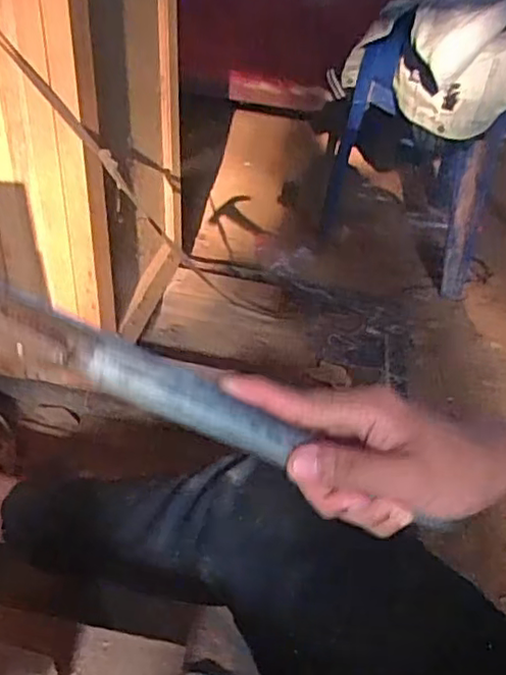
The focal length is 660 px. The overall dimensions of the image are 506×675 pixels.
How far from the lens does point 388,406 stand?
0.353 metres

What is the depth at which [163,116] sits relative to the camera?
45.53 inches

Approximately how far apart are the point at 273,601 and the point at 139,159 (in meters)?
0.764

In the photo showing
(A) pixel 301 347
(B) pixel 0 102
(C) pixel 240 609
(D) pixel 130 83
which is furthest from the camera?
(A) pixel 301 347

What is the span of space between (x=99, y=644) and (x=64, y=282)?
480 mm

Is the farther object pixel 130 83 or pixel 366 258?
pixel 366 258

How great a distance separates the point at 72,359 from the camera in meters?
0.277

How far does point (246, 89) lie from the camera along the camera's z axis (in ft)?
6.382

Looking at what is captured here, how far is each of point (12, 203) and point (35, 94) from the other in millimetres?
155

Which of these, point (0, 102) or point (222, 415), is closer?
point (222, 415)

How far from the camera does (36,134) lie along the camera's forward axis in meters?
0.799

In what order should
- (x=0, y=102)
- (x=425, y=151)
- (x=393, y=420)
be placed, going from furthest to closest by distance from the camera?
(x=425, y=151)
(x=0, y=102)
(x=393, y=420)

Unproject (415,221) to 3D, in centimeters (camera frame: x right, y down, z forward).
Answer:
(48.7, -34.5, 199.8)

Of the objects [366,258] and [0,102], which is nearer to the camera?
[0,102]

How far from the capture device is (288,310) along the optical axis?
1.337m

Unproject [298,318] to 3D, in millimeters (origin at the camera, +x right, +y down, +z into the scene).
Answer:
(93, -38, 1347)

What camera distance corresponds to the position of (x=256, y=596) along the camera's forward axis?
0.602m

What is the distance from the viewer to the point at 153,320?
4.327ft

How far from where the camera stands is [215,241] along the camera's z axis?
165.7cm

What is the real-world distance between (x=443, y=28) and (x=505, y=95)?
314 mm

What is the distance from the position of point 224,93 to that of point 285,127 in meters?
0.264

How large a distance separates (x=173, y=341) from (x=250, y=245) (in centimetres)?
46.4

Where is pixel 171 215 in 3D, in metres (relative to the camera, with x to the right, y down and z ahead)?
(-0.160, -0.240, 1.308)
